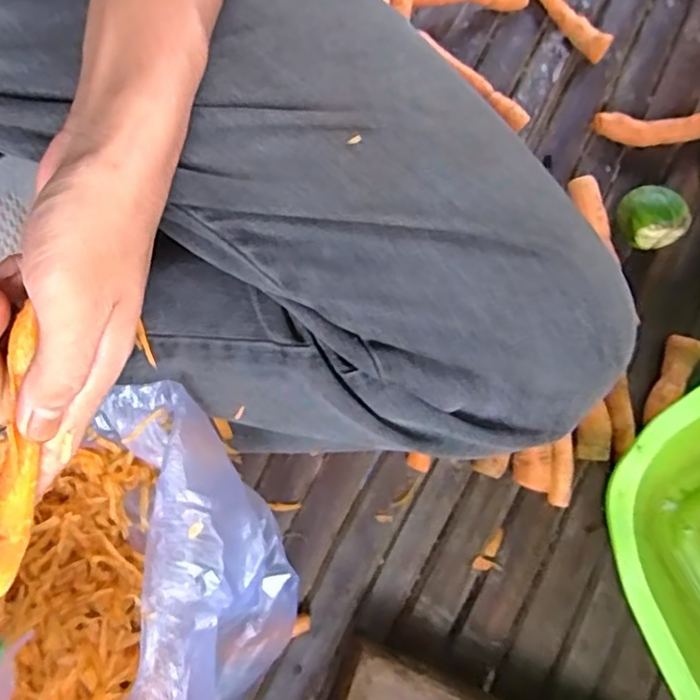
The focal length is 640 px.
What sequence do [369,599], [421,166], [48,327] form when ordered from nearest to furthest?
[48,327] < [421,166] < [369,599]

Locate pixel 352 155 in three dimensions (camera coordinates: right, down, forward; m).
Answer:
(-0.001, -0.083, 0.263)

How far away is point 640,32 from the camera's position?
479 millimetres

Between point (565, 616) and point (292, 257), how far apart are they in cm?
29.1

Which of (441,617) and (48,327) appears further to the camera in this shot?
(441,617)

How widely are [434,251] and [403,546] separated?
0.218 m

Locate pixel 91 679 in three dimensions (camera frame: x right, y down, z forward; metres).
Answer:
(-0.139, 0.171, 0.343)

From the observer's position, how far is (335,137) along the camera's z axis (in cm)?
26.4

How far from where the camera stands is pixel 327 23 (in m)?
0.268

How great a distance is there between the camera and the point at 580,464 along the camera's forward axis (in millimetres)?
427

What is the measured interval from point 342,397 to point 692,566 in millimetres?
269

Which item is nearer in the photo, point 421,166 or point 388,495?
point 421,166

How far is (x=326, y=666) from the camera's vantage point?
40.5cm

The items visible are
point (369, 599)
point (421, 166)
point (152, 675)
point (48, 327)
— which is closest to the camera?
point (48, 327)

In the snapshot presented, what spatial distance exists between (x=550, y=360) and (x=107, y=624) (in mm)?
266

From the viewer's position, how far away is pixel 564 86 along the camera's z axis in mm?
463

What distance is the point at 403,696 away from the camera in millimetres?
367

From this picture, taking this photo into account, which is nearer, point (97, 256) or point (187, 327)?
point (97, 256)

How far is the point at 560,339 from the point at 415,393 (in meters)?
0.061

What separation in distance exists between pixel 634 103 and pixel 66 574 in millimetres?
474

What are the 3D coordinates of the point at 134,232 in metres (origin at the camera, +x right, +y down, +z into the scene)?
(-0.079, -0.043, 0.219)

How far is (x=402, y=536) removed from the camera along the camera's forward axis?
0.417 metres

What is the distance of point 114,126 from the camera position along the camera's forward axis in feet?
0.700
